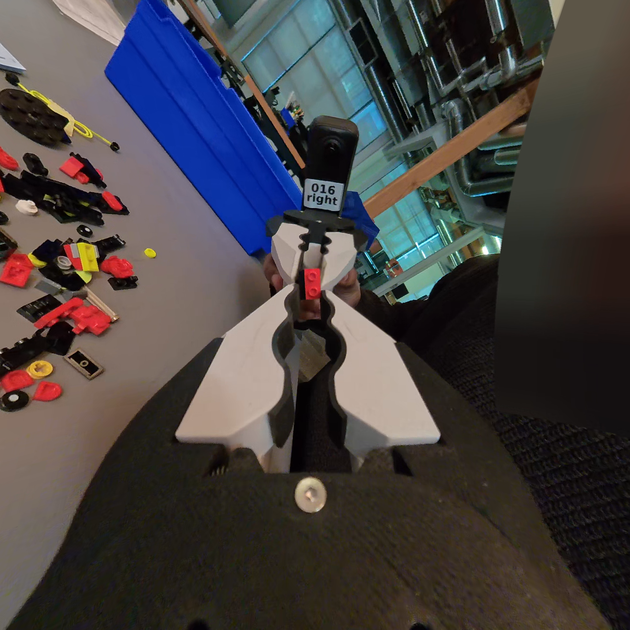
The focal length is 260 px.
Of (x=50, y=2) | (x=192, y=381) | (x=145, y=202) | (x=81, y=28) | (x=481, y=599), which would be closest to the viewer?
(x=481, y=599)

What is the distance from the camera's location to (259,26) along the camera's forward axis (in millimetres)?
4717

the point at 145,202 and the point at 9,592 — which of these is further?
the point at 145,202

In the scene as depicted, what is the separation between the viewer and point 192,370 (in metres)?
0.082

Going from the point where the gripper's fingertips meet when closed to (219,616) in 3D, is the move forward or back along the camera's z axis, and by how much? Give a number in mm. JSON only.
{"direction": "back", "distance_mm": 115}

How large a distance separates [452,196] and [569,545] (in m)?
5.084

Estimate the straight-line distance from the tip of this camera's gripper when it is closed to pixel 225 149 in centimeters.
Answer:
29.1

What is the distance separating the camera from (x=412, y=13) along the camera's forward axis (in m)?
3.301

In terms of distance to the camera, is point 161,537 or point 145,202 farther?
point 145,202

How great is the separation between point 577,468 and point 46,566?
24.3 centimetres

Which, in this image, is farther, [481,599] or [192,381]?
[192,381]

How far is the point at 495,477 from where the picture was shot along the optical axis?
5.7 cm

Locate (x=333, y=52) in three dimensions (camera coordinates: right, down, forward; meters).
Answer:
(0.356, -4.945, 4.989)

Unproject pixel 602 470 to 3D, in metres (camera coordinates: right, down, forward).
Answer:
(0.152, 0.082, 0.139)

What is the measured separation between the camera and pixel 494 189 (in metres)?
3.107

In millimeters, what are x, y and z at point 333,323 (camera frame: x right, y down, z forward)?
(7, 3, 105)

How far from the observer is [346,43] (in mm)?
4866

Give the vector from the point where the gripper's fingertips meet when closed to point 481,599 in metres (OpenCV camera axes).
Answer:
(0.024, 0.056, -0.114)

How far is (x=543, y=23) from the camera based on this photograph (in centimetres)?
180.1

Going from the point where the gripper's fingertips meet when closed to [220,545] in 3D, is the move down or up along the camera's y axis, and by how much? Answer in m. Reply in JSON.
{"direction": "down", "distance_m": 0.053}

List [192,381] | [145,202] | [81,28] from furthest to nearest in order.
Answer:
[81,28] → [145,202] → [192,381]

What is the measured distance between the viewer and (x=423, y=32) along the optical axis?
3.359 m

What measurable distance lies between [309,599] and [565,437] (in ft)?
0.628

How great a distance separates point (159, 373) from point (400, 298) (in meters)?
5.080

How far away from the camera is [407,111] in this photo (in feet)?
14.902

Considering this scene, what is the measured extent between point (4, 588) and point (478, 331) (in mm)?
302

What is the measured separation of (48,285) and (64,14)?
16.12 inches
